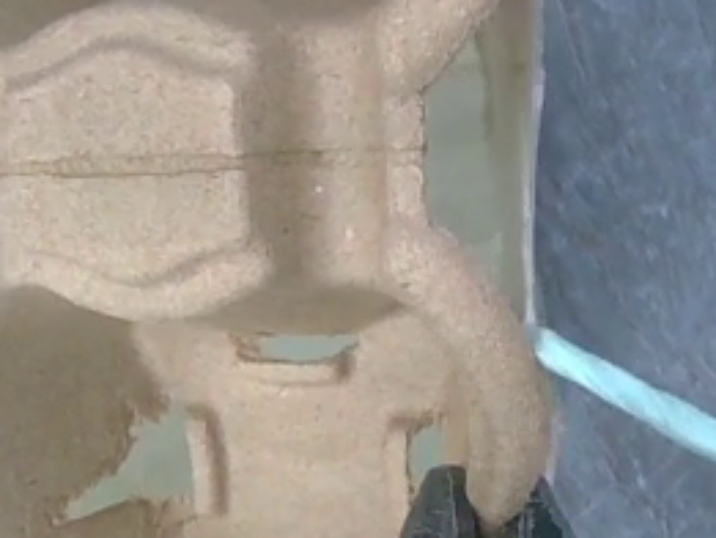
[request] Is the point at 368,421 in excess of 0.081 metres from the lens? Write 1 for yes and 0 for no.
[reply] 1
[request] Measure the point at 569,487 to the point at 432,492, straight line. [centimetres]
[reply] 30.6 centimetres
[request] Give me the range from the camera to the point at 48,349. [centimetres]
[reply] 16.9 centimetres
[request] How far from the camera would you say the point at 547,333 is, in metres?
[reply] 0.408 metres
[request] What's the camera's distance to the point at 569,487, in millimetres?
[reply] 422 millimetres
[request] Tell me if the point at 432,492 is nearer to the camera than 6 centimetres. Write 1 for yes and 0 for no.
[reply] 0
